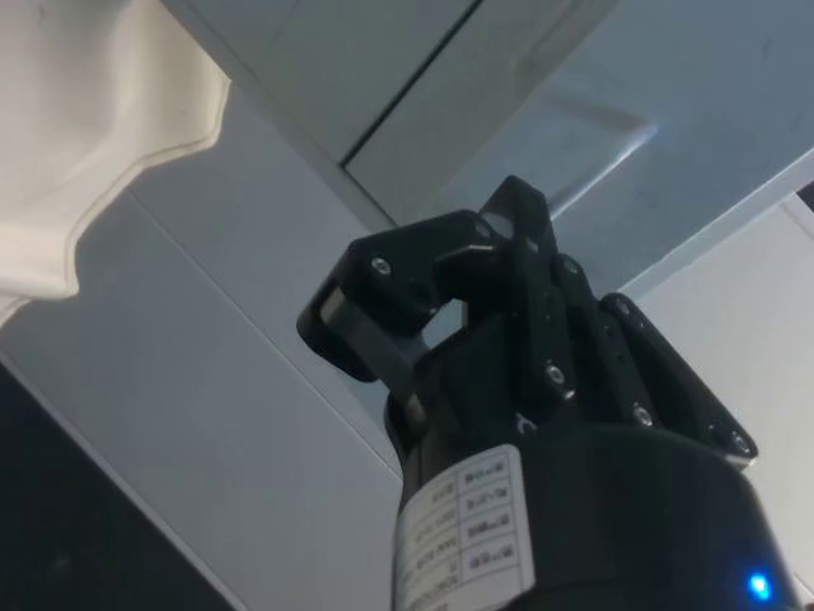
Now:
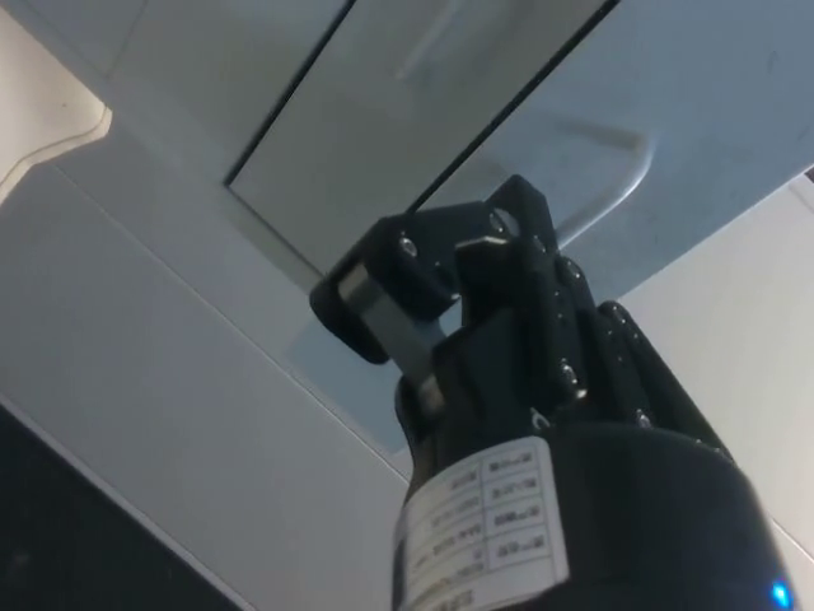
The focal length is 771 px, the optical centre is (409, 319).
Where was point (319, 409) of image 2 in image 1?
[358, 439]
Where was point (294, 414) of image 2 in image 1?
[333, 443]
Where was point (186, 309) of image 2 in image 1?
[240, 335]
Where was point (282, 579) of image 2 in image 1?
[308, 609]
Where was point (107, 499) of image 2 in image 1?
[146, 515]
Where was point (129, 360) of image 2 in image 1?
[181, 380]
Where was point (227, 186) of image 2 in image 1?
[342, 166]
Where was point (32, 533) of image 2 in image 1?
[74, 540]
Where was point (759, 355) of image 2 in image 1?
[794, 415]
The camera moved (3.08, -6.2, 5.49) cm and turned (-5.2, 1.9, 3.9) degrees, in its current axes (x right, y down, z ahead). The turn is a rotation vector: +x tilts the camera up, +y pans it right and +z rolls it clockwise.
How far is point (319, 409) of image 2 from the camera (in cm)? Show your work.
Same point in image 1: (358, 439)
Lens distortion: small
Without the rotation = (358, 439) rotated by (5.2, -1.9, -3.9) degrees = (339, 372)
Parallax in y = 372 - 409 = -37 px
Pixels from centre = 372 - 319 = 53 px
Depth = (focal length * move down - pixels from centre * move ahead) / parallax = (771 * (-6.2) - 53 * 5.49) / (-37) = (-4780.2 - 290.97) / (-37) = -5071.17 / (-37) = 137.1 cm
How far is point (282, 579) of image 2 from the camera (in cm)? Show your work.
Same point in image 1: (308, 609)
Lens distortion: small
Without the rotation = (308, 609) rotated by (5.2, -1.9, -3.9) degrees = (302, 539)
Parallax in y = 539 - 579 = -40 px
Pixels from centre = 539 - 319 = 220 px
Depth = (focal length * move down - pixels from centre * move ahead) / parallax = (771 * (-6.2) - 220 * 5.49) / (-40) = (-4780.2 - 1207.8) / (-40) = -5988 / (-40) = 149.7 cm
